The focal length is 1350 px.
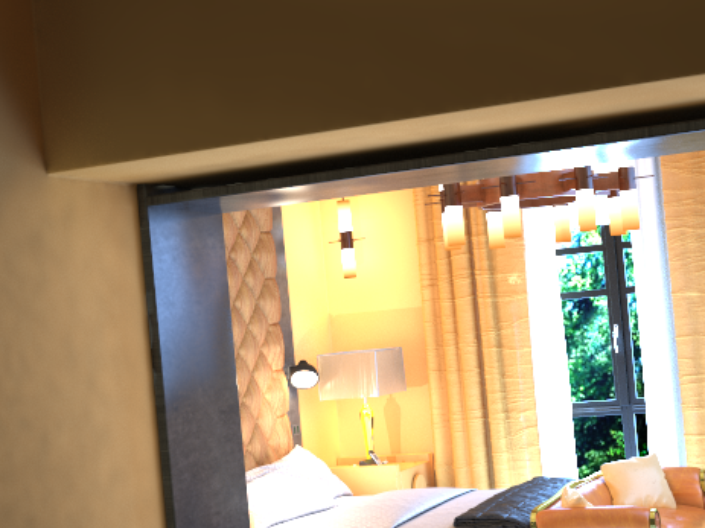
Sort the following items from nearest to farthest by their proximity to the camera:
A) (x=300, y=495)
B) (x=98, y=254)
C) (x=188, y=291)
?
(x=98, y=254) < (x=188, y=291) < (x=300, y=495)

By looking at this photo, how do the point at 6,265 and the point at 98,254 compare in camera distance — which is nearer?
the point at 6,265

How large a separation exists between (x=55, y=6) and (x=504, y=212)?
103 inches

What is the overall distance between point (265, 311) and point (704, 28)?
5040 mm

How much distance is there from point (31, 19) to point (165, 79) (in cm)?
57

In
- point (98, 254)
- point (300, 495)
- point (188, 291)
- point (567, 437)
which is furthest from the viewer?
point (567, 437)

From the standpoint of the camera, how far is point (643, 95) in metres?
4.07

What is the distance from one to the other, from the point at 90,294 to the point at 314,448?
4.47 meters

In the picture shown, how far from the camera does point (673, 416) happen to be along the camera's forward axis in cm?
840

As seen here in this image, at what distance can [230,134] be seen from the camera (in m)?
4.40

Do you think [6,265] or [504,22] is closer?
[504,22]

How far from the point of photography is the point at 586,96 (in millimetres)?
4012

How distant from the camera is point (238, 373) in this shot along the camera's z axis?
8.06 meters

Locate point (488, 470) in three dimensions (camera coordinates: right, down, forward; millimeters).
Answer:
(899, 1373, 8873)

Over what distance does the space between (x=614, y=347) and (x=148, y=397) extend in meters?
4.61

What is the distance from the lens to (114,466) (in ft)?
15.9

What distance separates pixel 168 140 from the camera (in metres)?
4.49

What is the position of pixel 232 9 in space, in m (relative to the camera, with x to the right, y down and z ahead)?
(-0.39, -0.82, 4.40)

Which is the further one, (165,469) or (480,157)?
(165,469)

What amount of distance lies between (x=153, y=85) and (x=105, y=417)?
1.20m

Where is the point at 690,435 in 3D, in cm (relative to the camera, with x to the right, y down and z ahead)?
(212, 108, 838)

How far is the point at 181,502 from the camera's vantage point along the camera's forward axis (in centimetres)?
517

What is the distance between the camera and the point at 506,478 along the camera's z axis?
345 inches
